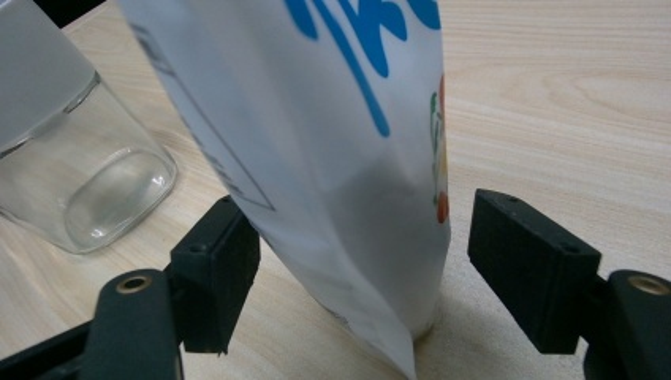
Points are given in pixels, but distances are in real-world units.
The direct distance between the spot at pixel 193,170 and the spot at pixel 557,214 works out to 18.4 centimetres.
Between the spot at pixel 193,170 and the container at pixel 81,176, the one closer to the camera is the container at pixel 81,176.
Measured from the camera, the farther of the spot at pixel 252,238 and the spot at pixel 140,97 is the spot at pixel 140,97.
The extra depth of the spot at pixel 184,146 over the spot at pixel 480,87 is 3.5 centimetres.
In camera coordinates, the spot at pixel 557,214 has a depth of 13.1 centimetres.
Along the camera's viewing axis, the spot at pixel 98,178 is 16.2 centimetres out.
